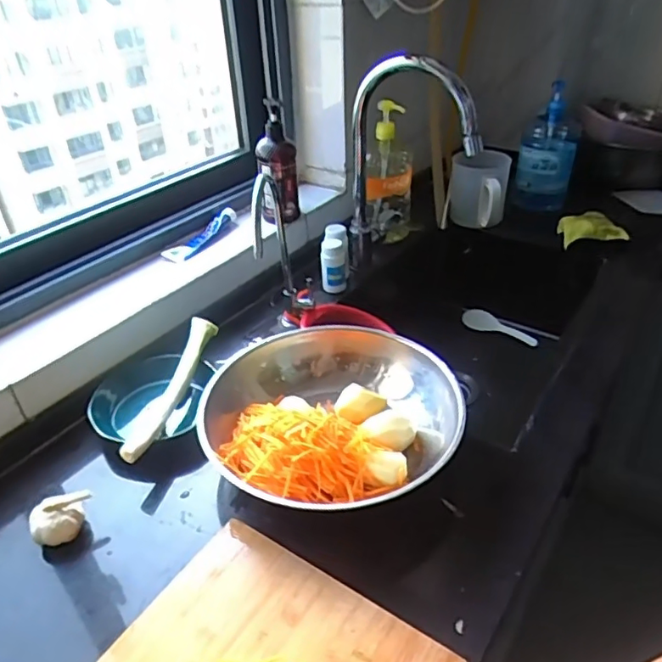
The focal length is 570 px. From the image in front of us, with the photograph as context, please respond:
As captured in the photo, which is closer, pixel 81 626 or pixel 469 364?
pixel 81 626

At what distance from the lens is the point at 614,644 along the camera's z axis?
125.5 centimetres

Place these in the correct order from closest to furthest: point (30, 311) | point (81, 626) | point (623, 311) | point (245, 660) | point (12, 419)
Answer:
point (245, 660), point (81, 626), point (12, 419), point (30, 311), point (623, 311)

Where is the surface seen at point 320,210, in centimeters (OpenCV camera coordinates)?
(-2.2, -24.6, 116.0)

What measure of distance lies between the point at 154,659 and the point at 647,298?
1036 millimetres

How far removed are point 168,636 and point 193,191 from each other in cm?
84.9

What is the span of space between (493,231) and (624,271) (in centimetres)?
26.7

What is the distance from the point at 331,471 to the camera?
611 mm

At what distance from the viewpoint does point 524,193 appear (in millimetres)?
1280

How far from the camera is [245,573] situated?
0.555 meters

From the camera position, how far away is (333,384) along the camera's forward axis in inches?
30.78

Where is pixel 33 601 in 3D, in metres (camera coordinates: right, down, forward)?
(-0.297, 0.270, 0.566)

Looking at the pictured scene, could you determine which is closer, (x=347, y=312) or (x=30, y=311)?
(x=30, y=311)

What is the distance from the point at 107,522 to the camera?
2.093 ft

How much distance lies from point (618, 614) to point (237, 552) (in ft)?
3.570

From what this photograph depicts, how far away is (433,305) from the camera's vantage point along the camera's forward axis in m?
1.284

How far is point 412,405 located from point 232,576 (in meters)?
0.313

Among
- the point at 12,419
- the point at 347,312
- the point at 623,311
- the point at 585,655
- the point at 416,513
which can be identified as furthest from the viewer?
the point at 585,655

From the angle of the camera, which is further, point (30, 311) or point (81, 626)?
point (30, 311)

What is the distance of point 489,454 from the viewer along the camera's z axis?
2.237 feet

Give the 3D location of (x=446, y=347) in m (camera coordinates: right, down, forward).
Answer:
(0.245, 0.035, 1.198)

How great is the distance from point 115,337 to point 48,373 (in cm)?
10.6

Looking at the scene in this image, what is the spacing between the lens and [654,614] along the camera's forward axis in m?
1.255
